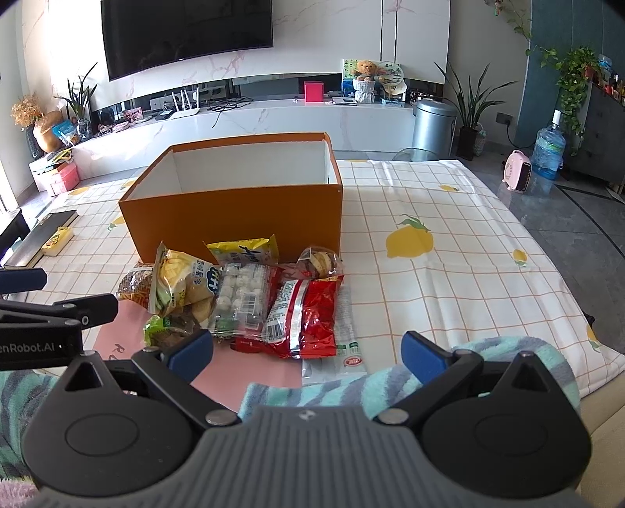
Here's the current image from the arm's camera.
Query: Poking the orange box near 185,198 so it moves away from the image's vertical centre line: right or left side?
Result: right
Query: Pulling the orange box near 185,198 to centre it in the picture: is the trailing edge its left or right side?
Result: left
